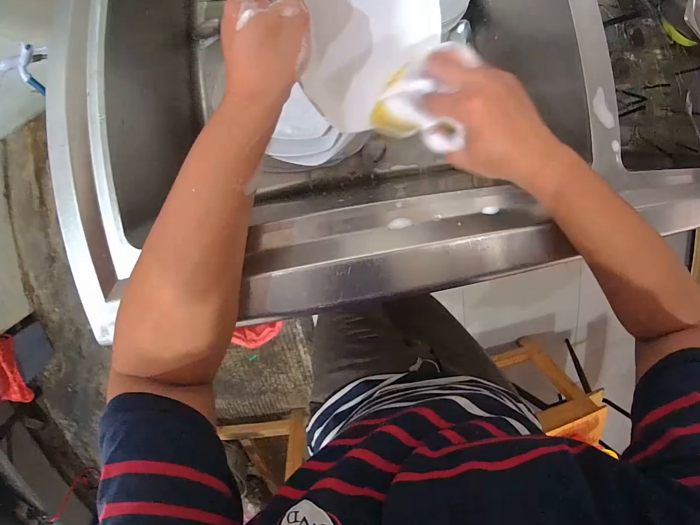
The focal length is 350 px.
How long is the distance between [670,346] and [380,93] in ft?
1.211

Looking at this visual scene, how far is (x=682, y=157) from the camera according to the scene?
469 millimetres

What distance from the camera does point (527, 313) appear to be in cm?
140.3

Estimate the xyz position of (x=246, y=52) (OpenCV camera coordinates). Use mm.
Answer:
(-73, -137, 196)

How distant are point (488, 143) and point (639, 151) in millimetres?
540

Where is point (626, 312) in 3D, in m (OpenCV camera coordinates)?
(0.260, 0.050, 0.256)

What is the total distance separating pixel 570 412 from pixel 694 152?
892mm

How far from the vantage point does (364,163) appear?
1.815 feet

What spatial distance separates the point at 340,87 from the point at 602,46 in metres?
0.302

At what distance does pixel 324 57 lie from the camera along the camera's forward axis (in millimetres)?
255

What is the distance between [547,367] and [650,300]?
1.088m

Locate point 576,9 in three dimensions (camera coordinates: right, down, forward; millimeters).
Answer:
(239, -282, 251)

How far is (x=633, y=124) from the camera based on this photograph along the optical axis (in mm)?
470

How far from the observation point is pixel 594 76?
0.275 meters

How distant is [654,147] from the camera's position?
0.478 m

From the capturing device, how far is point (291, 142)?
47.4 centimetres

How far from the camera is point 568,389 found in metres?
1.025
